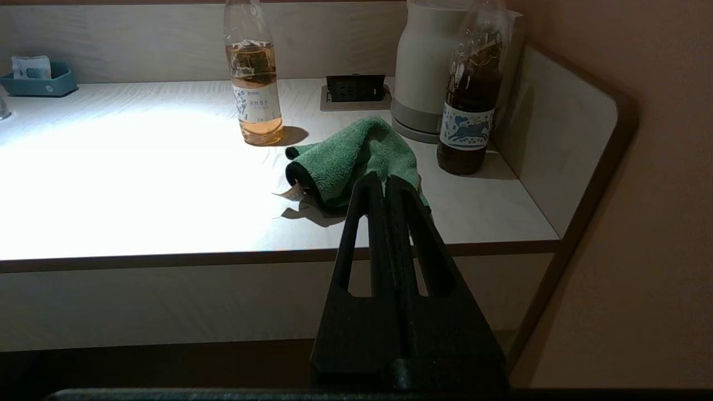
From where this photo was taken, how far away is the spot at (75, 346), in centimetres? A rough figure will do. 45 cm
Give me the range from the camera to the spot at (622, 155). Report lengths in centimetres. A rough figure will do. 32 cm
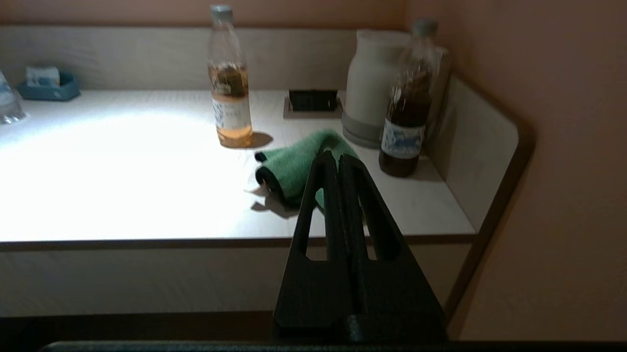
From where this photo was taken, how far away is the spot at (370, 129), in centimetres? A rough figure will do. 57 cm
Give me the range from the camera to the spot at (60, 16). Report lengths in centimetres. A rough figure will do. 73 cm
